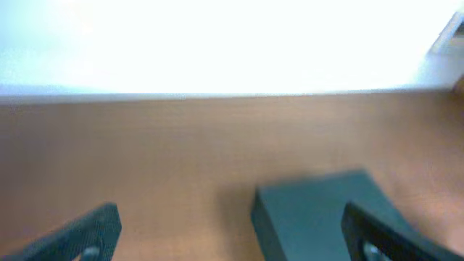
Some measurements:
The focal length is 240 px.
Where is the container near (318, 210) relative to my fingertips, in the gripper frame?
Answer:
Right by 12.6cm, down by 18.3cm, forward by 18.6cm.
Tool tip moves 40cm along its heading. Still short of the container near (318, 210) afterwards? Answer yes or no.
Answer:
No.
